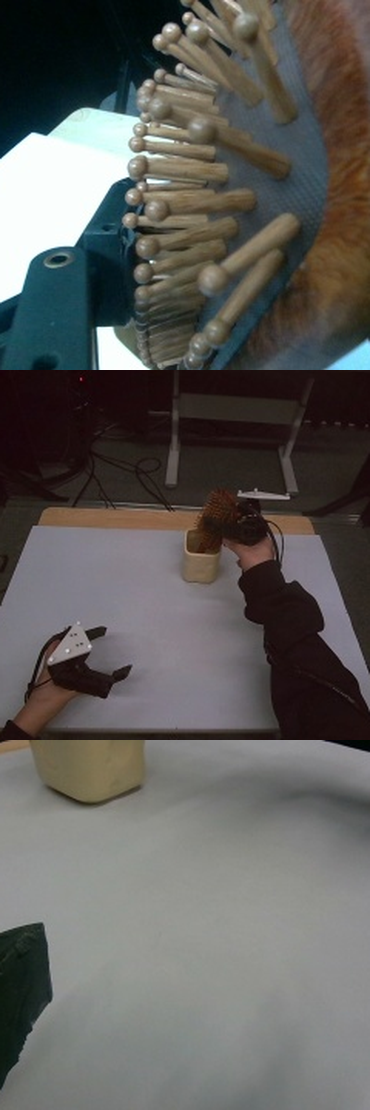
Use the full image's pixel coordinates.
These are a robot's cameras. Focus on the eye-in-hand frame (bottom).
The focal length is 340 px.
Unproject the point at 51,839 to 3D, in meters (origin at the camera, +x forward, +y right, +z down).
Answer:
(0.264, -0.106, -0.068)

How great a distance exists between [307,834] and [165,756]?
8.46 inches

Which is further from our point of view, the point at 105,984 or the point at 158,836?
the point at 158,836

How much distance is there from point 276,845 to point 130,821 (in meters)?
0.128

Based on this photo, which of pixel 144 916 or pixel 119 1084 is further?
pixel 144 916

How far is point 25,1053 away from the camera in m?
0.144

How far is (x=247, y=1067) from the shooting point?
0.148m

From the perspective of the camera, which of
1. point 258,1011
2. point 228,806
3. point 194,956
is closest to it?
point 258,1011

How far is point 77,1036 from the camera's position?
0.498ft

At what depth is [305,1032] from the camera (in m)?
0.162

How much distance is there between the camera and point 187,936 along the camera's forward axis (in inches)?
7.88

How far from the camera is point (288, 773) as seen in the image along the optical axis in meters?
0.396

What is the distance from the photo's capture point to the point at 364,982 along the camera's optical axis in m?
0.185

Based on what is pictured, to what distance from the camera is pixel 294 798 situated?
0.350m

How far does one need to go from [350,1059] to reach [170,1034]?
8.4cm

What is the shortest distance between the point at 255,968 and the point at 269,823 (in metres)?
0.171

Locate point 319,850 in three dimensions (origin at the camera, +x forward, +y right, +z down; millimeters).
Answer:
(280, 113, -63)
